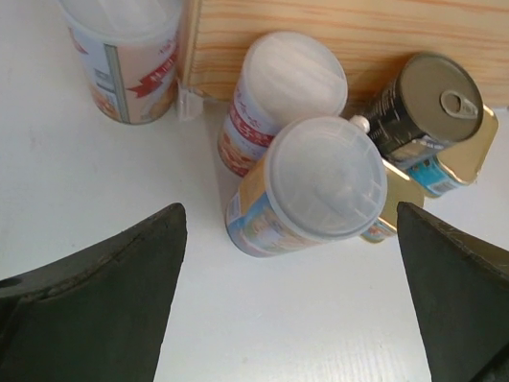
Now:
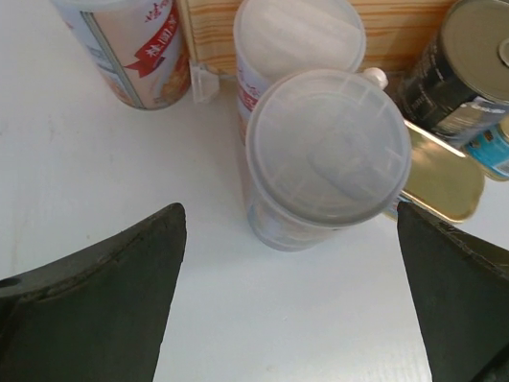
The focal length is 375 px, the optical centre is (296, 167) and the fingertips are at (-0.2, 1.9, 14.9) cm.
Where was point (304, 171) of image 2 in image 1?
[310, 195]
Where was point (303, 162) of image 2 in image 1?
[309, 189]
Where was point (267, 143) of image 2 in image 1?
[285, 173]
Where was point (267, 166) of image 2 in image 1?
[284, 191]
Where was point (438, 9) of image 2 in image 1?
[394, 60]
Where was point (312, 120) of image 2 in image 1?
[317, 156]
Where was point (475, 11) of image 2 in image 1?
[424, 68]
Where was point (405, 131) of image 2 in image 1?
[383, 167]
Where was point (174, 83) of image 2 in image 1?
[162, 103]
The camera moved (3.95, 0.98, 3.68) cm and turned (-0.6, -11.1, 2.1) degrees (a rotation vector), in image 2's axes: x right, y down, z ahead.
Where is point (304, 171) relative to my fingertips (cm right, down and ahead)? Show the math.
Same point in image 1: (310, 195)
Lens distortion: small
With the camera's turn undone = (310, 195) rotated by (0.6, 11.1, -2.1) degrees = (385, 190)
Disparity in x = 385 - 304 = 81 px
Pixels from centre = 385 - 296 = 89 px
Depth = (focal length * move right - pixels from centre * move ahead) / disparity = (375 * 3.95 - 89 * 3.68) / 81 = (1481.25 - 327.52) / 81 = 1153.73 / 81 = 14.2 cm
Right of the camera = (x - centre x) * depth / focal length = (304 - 296) * 14.2 / 375 = 0.3 cm
Down from the camera = (y - centre y) * depth / focal length = (171 - 167) * 14.2 / 375 = 0.2 cm
Offset = (right, down, depth) - fingertips = (0.3, 0.2, 14.2) - (-0.2, 1.9, 14.9) = (0.5, -1.7, -0.7) cm
Would closing now pinch that exact spot? maybe
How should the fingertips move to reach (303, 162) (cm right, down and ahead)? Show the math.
Same point in image 1: (309, 189)
Lens distortion: small
With the camera's turn undone = (309, 189) rotated by (0.6, 11.1, -2.1) degrees = (384, 184)
Disparity in x = 384 - 303 = 81 px
Pixels from centre = 384 - 296 = 88 px
Depth = (focal length * move right - pixels from centre * move ahead) / disparity = (375 * 3.95 - 88 * 3.68) / 81 = (1481.25 - 323.84) / 81 = 1157.41 / 81 = 14.3 cm
Right of the camera = (x - centre x) * depth / focal length = (303 - 296) * 14.3 / 375 = 0.3 cm
Down from the camera = (y - centre y) * depth / focal length = (162 - 167) * 14.3 / 375 = -0.2 cm
Offset = (right, down, depth) - fingertips = (0.3, -0.2, 14.3) - (-0.2, 1.9, 14.9) = (0.5, -2.1, -0.6) cm
Would closing now pinch that exact spot? maybe
